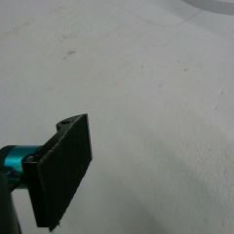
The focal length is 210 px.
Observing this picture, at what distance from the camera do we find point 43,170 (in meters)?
0.069

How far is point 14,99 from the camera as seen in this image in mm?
210

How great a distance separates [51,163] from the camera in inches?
2.88

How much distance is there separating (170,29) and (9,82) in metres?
0.181

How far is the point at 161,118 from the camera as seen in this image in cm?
16.9

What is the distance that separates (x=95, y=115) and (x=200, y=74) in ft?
0.341

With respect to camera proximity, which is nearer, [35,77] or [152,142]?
[152,142]

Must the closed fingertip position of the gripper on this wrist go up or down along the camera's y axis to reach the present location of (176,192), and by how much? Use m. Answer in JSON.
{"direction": "down", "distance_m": 0.043}

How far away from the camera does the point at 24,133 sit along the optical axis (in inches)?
7.23

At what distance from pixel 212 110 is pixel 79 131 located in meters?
0.120

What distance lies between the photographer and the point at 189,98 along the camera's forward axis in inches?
7.00

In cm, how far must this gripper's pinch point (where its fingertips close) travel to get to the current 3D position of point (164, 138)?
5.1

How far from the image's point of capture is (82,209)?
140 mm

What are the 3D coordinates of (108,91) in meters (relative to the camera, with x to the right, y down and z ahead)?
(-0.007, -0.024, 0.197)

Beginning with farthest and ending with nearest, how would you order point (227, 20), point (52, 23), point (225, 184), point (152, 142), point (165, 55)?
point (52, 23) → point (227, 20) → point (165, 55) → point (152, 142) → point (225, 184)

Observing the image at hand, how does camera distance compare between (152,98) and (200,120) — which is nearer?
(200,120)

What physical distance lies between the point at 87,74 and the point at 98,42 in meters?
0.053

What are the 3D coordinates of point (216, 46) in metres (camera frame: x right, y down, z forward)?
(0.106, -0.076, 0.213)

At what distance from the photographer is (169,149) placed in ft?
0.499

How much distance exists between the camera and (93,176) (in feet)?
0.499

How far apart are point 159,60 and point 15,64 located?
150 millimetres

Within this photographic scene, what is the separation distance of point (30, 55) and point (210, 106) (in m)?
0.197

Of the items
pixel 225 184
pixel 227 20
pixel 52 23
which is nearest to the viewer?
pixel 225 184

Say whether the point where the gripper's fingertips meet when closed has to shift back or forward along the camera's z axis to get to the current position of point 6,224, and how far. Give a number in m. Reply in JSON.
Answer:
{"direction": "back", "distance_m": 0.060}

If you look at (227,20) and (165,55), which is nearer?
(165,55)

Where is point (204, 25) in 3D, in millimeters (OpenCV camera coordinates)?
(103, -108, 237)

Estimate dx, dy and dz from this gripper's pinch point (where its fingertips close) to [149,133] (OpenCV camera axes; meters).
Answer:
(-0.002, 0.007, 0.053)
